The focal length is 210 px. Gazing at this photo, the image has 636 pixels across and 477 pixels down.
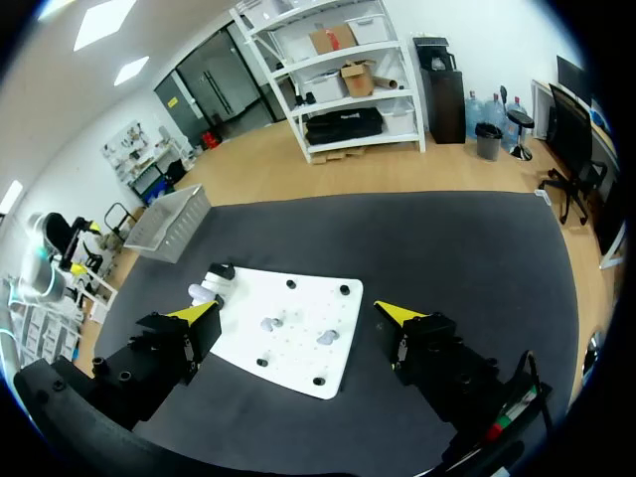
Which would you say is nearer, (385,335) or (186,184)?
(385,335)

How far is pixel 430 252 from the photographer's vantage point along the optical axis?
0.846 feet

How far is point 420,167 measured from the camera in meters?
1.488

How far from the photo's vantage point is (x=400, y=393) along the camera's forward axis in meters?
0.161

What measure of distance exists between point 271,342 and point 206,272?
0.763 ft

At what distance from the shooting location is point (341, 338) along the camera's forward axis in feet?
0.753

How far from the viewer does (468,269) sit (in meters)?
0.216

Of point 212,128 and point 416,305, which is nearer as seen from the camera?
point 416,305

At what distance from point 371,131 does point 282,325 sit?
1916mm

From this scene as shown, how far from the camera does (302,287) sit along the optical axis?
0.976ft

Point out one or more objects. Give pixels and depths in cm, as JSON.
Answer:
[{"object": "grey box", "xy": [174, 222], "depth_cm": 46.9}, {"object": "earbuds", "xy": [269, 322], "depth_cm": 25.6}]

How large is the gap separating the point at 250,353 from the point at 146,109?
5336 millimetres

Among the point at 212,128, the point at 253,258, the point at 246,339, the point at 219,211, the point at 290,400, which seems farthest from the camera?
the point at 212,128

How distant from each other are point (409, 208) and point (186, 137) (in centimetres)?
544.2

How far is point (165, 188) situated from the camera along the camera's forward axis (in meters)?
3.204

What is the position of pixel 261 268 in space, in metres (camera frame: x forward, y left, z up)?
(0.359, 0.074, -0.064)

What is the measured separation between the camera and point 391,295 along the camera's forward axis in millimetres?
245

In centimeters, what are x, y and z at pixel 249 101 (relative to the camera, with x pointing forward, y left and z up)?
(347.3, 106.7, 256.6)
